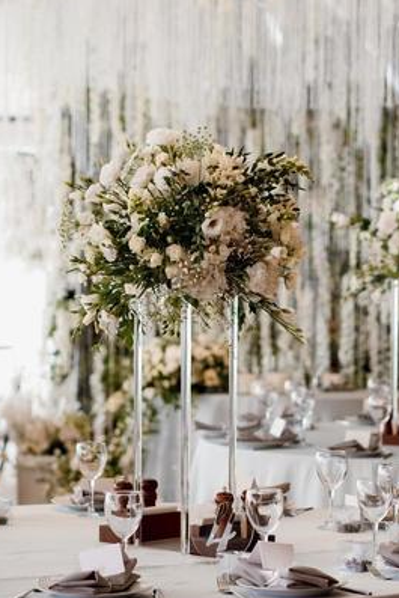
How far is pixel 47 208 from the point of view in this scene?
915 centimetres

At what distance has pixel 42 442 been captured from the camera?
8.14 m

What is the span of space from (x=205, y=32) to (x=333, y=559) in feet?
14.9

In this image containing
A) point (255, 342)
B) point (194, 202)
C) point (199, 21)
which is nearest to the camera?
point (194, 202)

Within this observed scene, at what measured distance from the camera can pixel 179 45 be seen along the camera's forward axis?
7756mm

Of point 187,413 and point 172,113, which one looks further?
point 172,113

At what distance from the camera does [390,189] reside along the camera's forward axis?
235 inches

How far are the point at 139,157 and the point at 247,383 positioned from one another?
4.86 metres

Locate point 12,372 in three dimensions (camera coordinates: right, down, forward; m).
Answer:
(-1.44, 0.57, 12.63)

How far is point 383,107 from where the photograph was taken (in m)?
9.42

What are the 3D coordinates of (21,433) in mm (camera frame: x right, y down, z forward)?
(-884, 667, 8164)

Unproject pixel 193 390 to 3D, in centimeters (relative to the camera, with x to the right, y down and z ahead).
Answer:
(-3, 47, 839)

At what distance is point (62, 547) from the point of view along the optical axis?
374 centimetres

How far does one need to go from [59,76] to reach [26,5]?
20.0 inches

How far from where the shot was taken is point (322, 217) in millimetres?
9571

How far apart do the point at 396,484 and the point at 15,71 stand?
17.8 feet

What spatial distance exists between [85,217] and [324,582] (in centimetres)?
107

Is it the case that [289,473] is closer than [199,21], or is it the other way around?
[289,473]

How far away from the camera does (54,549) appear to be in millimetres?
3719

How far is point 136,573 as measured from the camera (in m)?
3.24

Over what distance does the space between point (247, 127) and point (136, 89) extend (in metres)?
1.11

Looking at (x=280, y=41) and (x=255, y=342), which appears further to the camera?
(x=255, y=342)

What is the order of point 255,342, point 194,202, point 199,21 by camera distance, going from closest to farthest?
1. point 194,202
2. point 199,21
3. point 255,342
